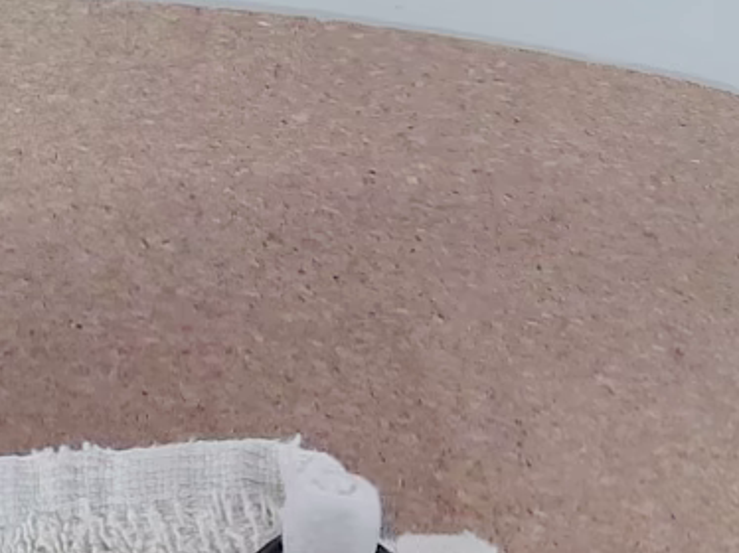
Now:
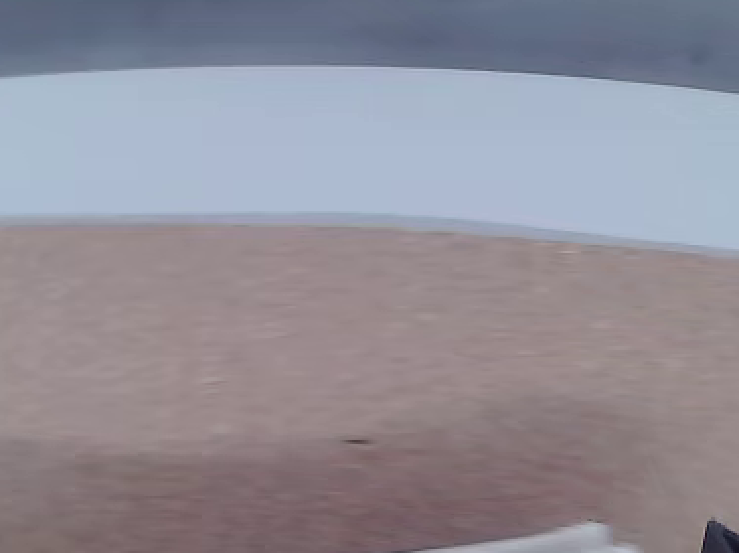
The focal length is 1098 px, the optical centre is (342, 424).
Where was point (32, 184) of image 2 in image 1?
out of view
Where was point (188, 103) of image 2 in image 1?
out of view
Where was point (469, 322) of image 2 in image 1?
[119, 109]
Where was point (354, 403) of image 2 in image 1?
out of view
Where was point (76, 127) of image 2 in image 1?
out of view
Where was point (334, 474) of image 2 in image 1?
out of view
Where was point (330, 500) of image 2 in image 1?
out of view
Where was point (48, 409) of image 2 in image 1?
out of view
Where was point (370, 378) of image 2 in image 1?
out of view
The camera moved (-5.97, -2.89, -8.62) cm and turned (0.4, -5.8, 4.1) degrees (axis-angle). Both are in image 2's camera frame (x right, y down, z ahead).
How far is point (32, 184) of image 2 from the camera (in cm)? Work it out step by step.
Match in image 1: out of view, so can't triangulate
Depth by eye ~ 31.3 cm
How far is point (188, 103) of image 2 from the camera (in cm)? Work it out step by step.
Match in image 1: out of view, so can't triangulate
Depth by eye ~ 32.0 cm
